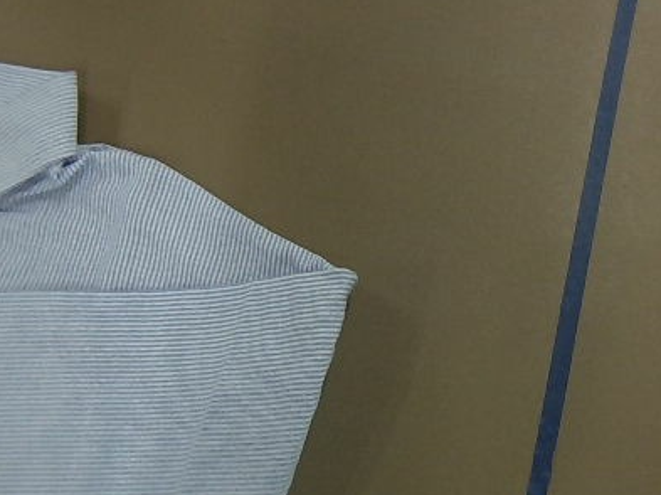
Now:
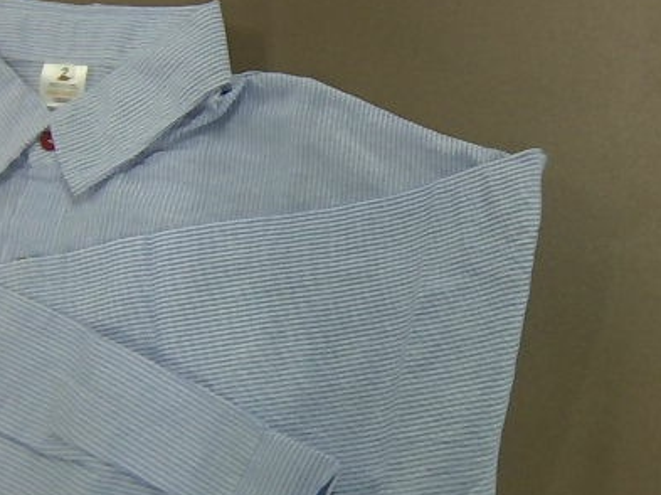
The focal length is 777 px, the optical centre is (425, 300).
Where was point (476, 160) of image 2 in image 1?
[297, 265]
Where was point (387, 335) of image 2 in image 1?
[184, 426]
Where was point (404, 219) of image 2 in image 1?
[218, 314]
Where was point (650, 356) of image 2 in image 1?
[427, 479]
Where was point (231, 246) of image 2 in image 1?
[48, 316]
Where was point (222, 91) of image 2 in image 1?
[65, 163]
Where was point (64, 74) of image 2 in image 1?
out of view
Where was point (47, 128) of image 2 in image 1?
out of view
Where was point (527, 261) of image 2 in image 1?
[316, 378]
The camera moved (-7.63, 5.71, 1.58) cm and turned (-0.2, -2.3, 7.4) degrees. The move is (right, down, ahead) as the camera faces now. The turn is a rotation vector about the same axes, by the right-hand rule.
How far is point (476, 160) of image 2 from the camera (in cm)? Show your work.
Same point in image 1: (297, 265)
Lens distortion: small
With the camera's turn undone = (297, 265) rotated by (0.2, 2.3, -7.4) degrees = (325, 277)
Shift in x = 325 - 476 = -151 px
Pixels from centre = 325 - 425 = -100 px
Depth = (focal length * move right - pixels from centre * move ahead) / shift = (777 * (-7.63) - (-100) * 1.58) / (-151) = (-5928.51 - (-158)) / (-151) = -5770.51 / (-151) = 38.2 cm
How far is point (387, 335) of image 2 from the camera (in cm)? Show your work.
Same point in image 1: (184, 426)
Lens distortion: small
With the camera's turn undone = (184, 426) rotated by (0.2, 2.3, -7.4) degrees = (236, 449)
Shift in x = 236 - 387 = -151 px
Pixels from centre = 236 - 425 = -189 px
Depth = (focal length * move right - pixels from centre * move ahead) / shift = (777 * (-7.63) - (-189) * 1.58) / (-151) = (-5928.51 - (-298.62)) / (-151) = -5629.89 / (-151) = 37.3 cm
